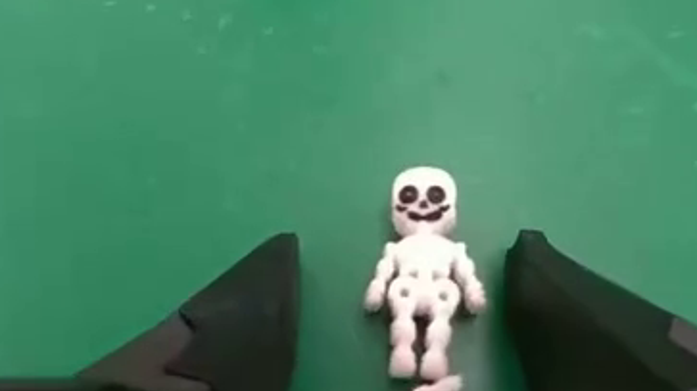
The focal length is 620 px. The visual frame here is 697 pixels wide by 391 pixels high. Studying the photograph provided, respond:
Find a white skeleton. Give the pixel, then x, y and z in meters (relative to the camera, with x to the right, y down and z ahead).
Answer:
[425, 265], at (0.013, 0.011, 0.105)

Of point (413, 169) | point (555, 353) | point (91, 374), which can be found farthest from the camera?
point (413, 169)

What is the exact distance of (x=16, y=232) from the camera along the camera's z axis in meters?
0.113

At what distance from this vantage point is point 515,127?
0.123 metres

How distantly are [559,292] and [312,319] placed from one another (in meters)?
0.041

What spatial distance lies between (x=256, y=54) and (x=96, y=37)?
3.4cm

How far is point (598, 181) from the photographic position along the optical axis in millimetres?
119

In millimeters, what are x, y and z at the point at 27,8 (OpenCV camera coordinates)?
(-68, -40, 130)

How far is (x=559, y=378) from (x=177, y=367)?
5.6 cm

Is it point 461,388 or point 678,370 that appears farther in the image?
point 461,388

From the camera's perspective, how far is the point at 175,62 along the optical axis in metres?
0.127

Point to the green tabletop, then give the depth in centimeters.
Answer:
[112,39], 12.8 centimeters

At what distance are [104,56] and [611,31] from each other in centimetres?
10.7

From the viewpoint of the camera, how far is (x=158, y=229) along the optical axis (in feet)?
0.373

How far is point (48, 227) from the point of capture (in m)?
0.113

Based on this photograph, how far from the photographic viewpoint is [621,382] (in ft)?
0.246

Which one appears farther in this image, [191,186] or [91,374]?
[191,186]

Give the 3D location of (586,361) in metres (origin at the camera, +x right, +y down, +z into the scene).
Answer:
(0.031, 0.022, 0.083)

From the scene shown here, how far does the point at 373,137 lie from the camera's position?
12.1cm
